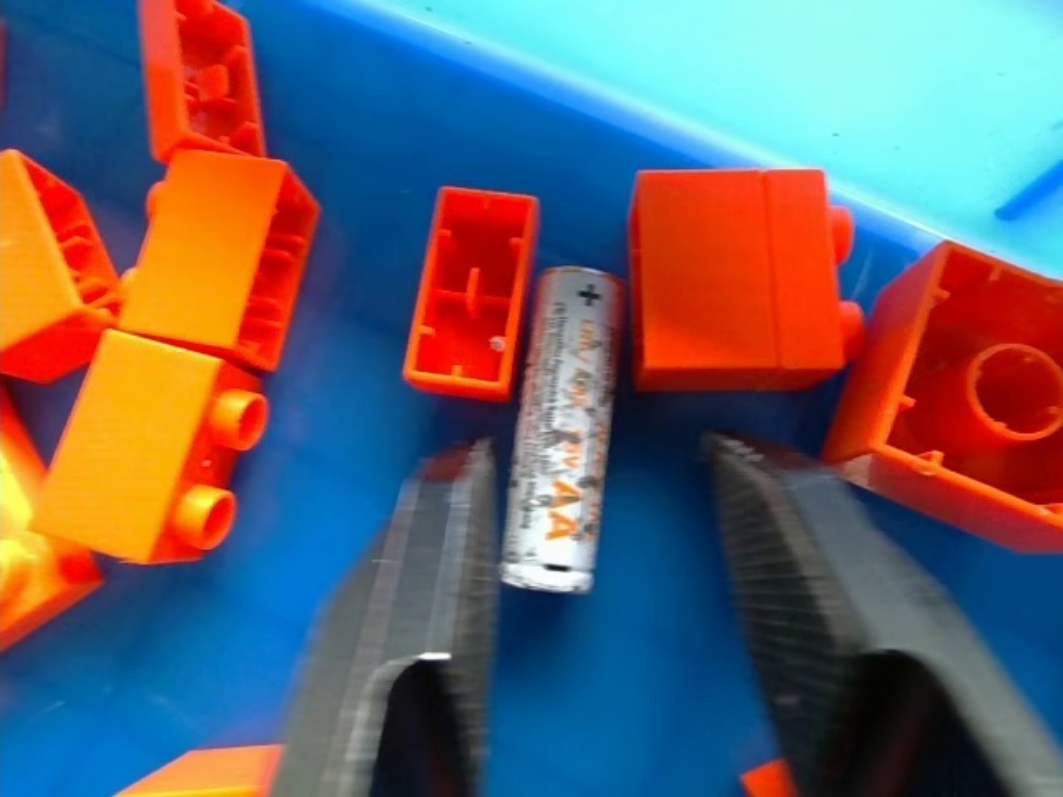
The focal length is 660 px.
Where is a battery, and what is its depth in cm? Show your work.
Pixel: (570, 374)
Endpoints: (545, 590), (579, 268)
Span in the image = √((579 − 545)² + (590 − 268)²) = 324 px
Physical span ≈ 4.9 cm
Depth = focal length × physical span / span in the image = 660 × 4.9 / 324 = 10.0 cm
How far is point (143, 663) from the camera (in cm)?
10.6
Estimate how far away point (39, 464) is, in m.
0.11
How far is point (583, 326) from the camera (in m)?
0.10
